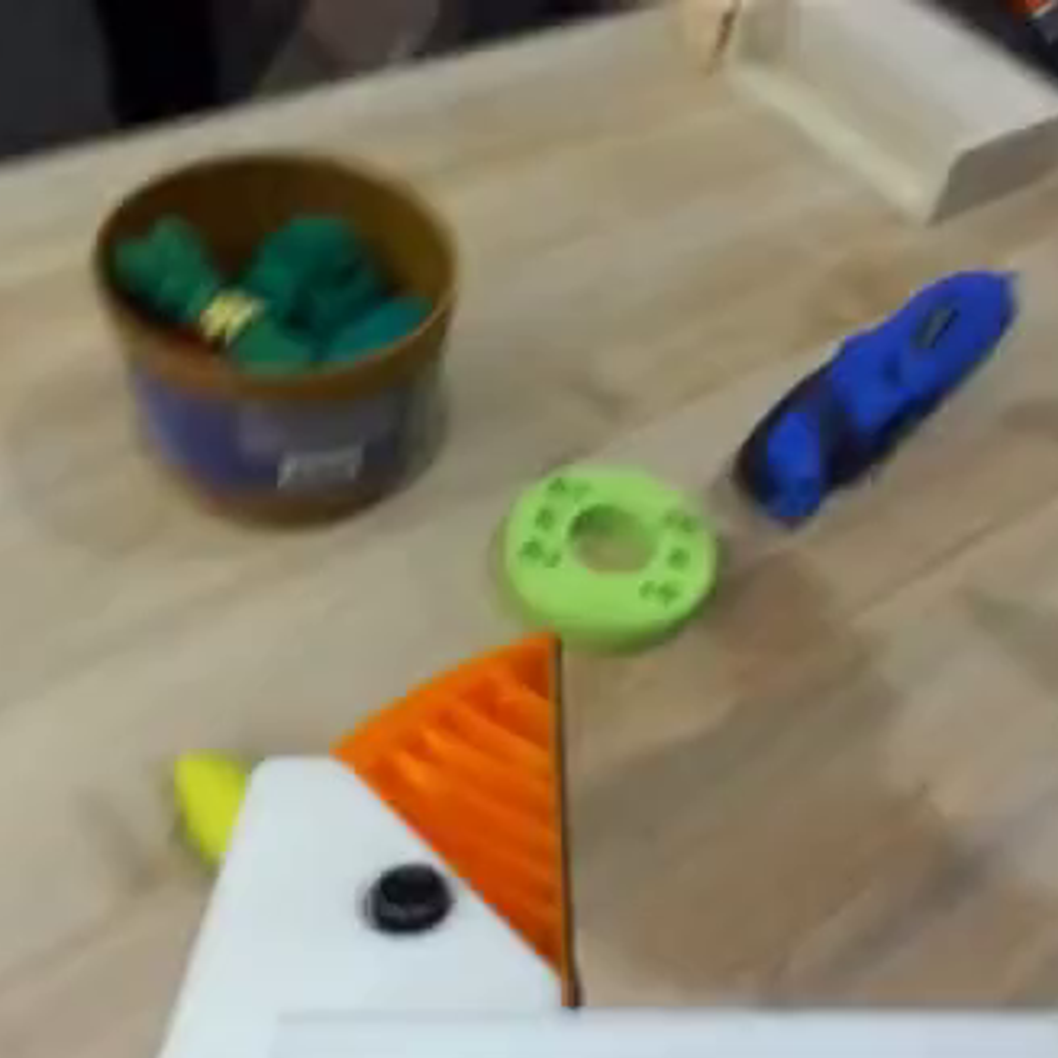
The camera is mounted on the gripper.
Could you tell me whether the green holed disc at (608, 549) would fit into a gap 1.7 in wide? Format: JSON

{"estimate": false}

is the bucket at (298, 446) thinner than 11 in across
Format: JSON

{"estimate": true}

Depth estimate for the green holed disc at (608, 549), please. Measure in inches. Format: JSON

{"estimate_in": 19.9}

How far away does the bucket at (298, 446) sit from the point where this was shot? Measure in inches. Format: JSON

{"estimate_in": 17.5}

